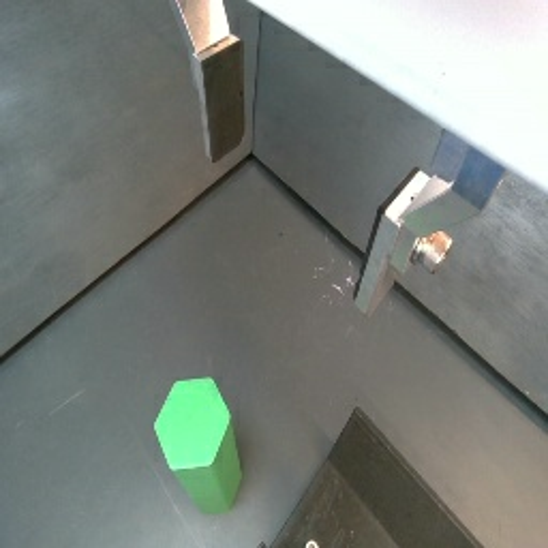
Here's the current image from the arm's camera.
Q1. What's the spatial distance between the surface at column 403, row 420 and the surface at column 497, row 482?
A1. 74 millimetres

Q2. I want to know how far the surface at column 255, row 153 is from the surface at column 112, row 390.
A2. 266 millimetres

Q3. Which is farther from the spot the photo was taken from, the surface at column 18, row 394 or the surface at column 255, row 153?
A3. the surface at column 255, row 153

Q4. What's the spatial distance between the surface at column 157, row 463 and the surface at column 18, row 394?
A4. 137 millimetres

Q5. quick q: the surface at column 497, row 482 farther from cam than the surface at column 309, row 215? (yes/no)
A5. no

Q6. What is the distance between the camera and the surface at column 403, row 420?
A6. 280 millimetres

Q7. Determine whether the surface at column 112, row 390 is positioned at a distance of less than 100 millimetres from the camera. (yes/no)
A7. no

